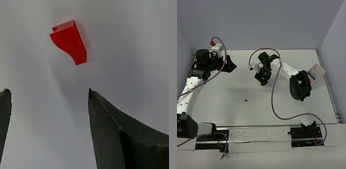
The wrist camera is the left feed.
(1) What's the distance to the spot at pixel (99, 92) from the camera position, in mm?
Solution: 211 mm, roughly.
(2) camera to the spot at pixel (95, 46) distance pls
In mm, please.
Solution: It's about 184 mm away.
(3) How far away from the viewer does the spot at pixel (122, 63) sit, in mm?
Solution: Around 193 mm.
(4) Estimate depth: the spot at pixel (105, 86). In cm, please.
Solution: The depth is 20.7 cm.
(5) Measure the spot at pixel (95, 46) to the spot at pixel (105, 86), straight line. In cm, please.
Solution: About 4.1 cm, straight-line.
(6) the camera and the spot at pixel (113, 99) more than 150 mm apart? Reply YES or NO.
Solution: YES
